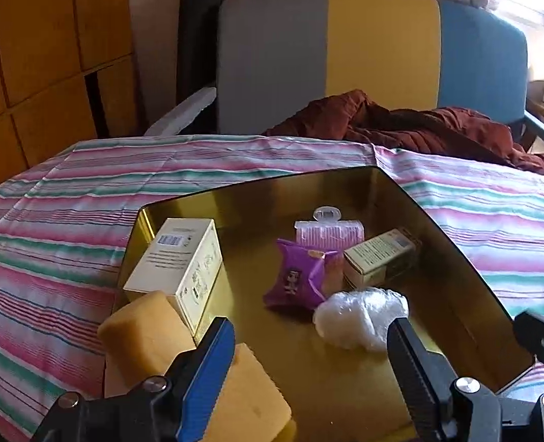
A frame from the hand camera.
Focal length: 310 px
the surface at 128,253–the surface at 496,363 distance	0.324 m.
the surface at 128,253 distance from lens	0.266 m.
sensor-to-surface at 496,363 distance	0.175 m.
